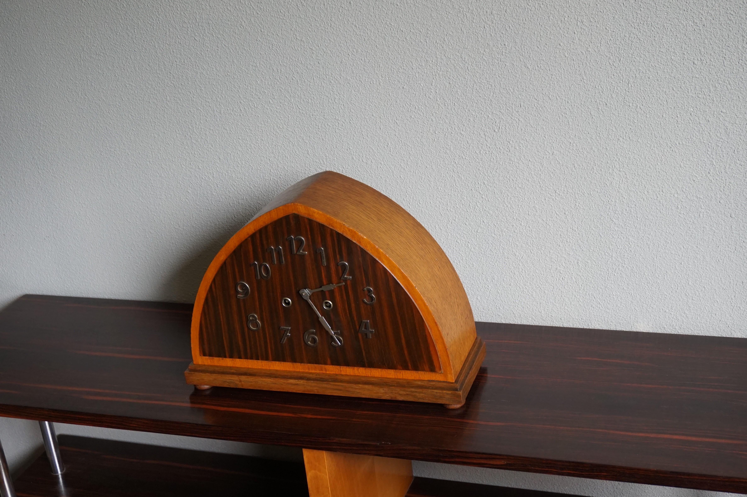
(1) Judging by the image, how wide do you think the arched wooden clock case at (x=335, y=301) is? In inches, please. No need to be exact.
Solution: 14
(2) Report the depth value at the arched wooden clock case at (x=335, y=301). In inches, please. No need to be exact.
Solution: 51
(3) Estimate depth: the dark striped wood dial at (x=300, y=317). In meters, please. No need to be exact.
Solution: 1.32
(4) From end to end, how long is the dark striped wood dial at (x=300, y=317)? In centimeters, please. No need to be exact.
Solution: 28
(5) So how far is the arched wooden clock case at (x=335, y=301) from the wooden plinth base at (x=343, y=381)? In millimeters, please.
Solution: 110
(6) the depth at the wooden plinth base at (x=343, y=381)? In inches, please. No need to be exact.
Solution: 52
